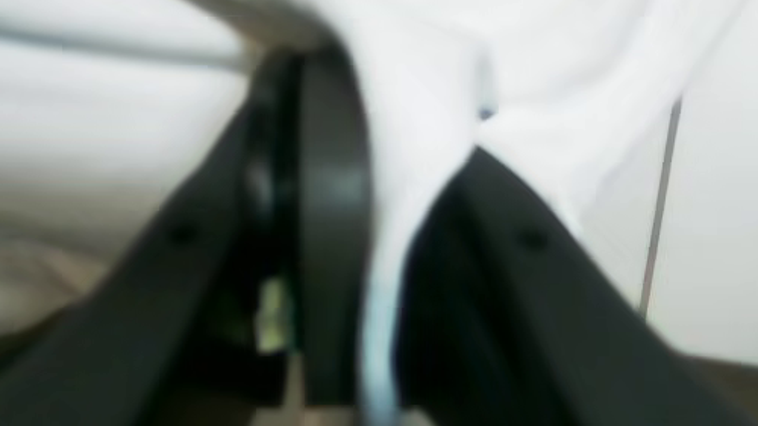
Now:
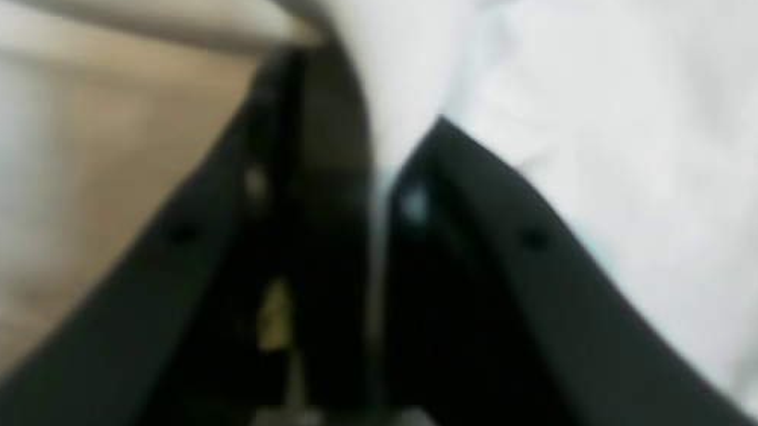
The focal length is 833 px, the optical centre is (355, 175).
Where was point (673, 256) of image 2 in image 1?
out of view
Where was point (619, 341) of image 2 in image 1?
on the gripper
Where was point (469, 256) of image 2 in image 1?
on the gripper
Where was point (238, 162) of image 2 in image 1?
on the gripper
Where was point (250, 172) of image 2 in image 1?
on the gripper
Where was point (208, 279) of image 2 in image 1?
on the gripper
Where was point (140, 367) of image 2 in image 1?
on the gripper
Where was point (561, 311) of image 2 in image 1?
on the gripper
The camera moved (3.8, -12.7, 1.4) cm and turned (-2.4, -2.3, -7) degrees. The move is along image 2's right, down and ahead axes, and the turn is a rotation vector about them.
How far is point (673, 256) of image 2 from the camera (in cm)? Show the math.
Match in image 1: out of view, so can't triangulate
Depth ≈ 12.0 cm
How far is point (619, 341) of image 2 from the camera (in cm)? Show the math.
Match in image 1: it moves with the camera, so can't triangulate
Depth ≈ 7.0 cm
